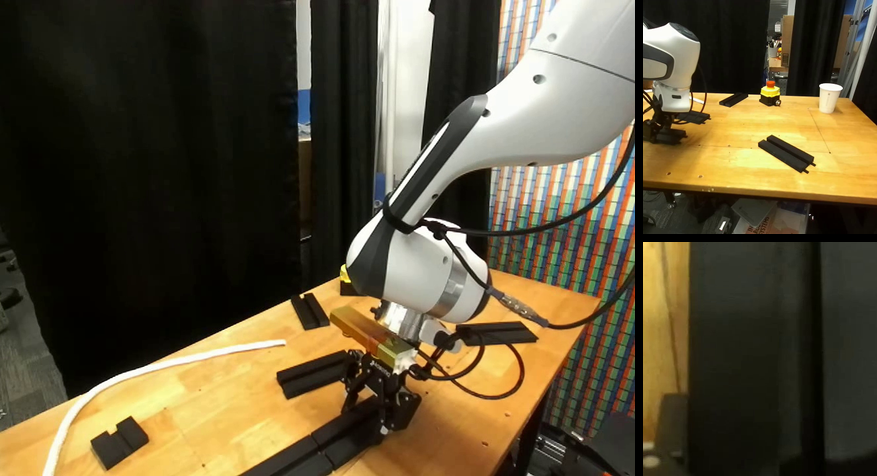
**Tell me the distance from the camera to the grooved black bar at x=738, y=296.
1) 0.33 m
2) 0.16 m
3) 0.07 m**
2

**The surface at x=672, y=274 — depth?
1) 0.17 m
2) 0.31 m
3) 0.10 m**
1

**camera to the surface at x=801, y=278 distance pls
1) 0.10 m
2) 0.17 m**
2

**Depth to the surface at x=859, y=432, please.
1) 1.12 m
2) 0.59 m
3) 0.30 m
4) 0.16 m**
4

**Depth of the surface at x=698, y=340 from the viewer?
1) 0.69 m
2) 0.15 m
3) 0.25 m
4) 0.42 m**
2

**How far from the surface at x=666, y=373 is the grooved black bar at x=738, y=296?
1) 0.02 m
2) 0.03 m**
2

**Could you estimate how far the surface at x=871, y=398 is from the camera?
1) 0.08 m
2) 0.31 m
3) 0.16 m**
3

